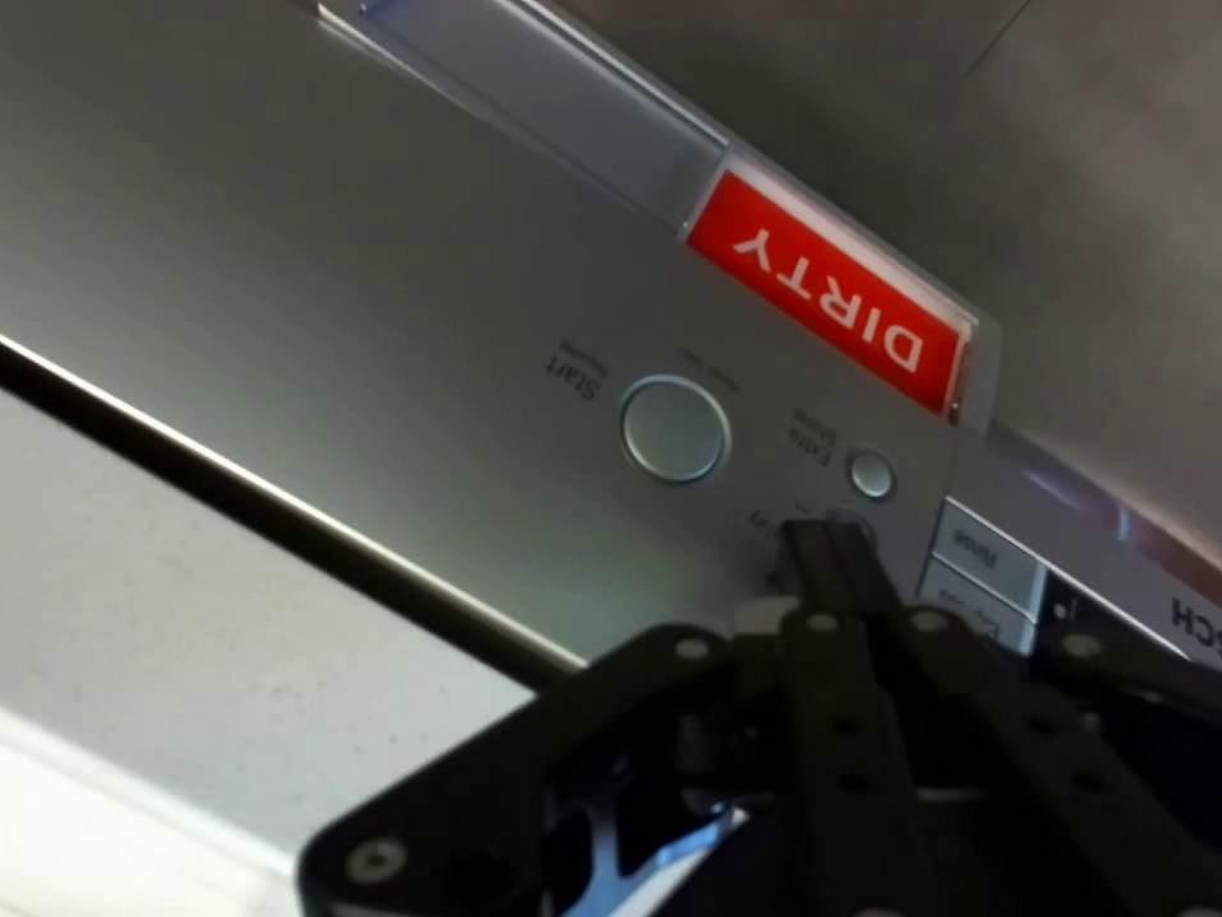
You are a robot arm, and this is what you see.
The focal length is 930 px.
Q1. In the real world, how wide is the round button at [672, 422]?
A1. 2.1 cm

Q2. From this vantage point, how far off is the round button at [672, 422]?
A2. 18.0 cm

